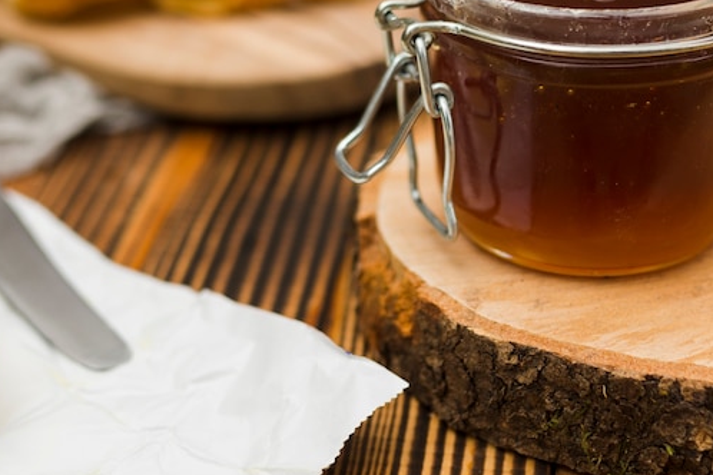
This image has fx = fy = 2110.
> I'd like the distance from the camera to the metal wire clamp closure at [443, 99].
About 19.2 inches from the camera.
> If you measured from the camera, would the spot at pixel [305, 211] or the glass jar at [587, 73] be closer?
The glass jar at [587, 73] sits closer.
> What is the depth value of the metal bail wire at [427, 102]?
Its depth is about 19.1 inches.
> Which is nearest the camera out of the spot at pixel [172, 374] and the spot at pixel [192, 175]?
The spot at pixel [172, 374] is closest.
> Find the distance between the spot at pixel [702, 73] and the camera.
I'd say 18.8 inches.
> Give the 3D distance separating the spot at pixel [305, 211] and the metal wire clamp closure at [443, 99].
~4.6 inches
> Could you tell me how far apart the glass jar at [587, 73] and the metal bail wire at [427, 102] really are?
Straight line: 1.6 inches.
